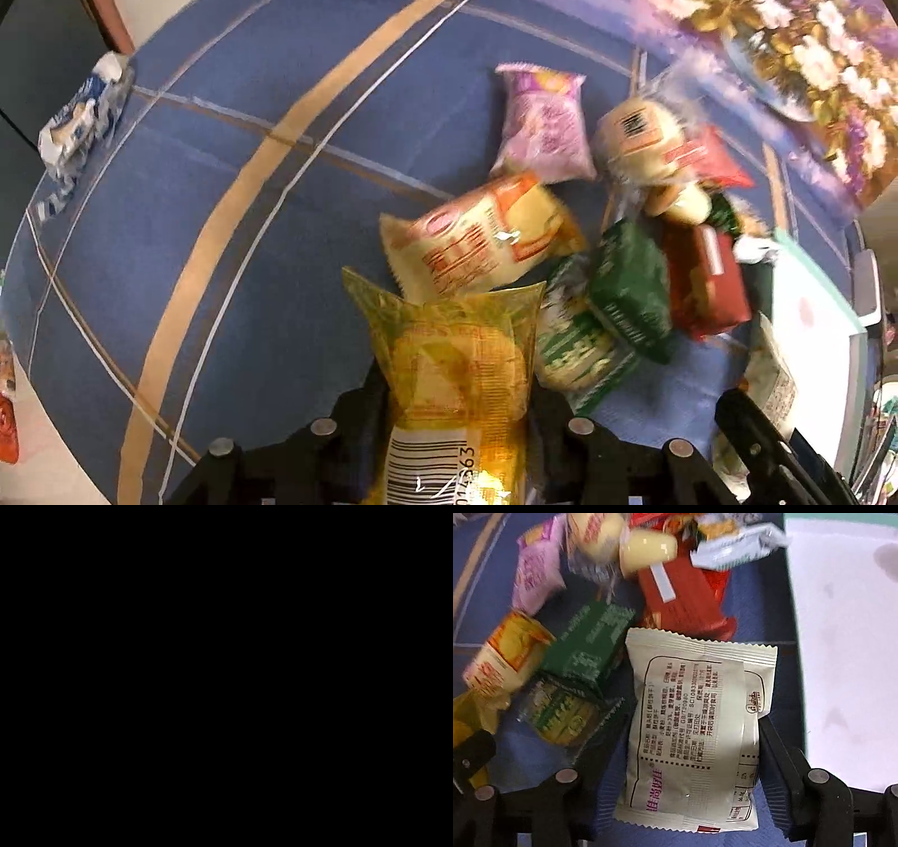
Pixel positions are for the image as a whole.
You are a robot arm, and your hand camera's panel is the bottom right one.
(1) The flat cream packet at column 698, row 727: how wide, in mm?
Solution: 47 millimeters
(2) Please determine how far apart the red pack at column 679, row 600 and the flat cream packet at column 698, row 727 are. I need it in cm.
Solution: Roughly 9.3 centimeters in a straight line.
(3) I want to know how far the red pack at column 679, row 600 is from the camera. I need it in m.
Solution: Somewhere near 0.172 meters.
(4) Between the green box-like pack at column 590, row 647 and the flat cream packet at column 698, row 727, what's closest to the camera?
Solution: Going with the flat cream packet.
